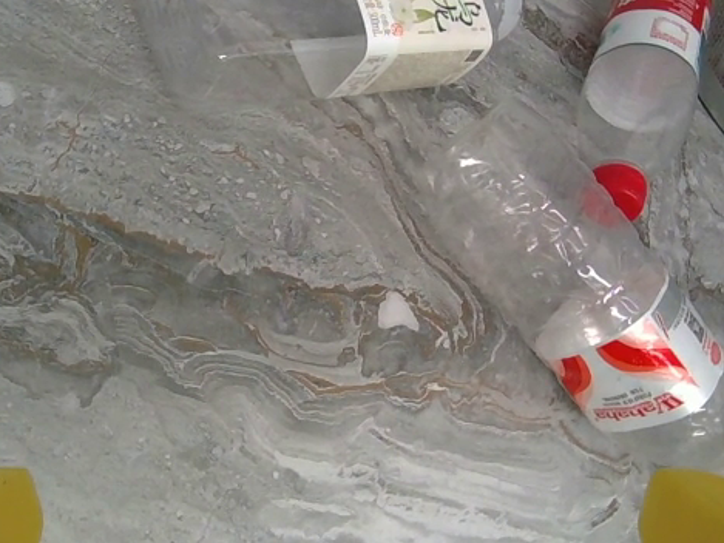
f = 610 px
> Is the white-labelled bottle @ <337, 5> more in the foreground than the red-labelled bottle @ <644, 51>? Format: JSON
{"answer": true}
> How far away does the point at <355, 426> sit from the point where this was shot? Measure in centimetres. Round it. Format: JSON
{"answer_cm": 25}
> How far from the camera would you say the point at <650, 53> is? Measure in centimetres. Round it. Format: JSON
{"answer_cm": 36}
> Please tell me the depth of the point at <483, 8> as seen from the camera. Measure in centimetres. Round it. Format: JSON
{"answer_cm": 29}
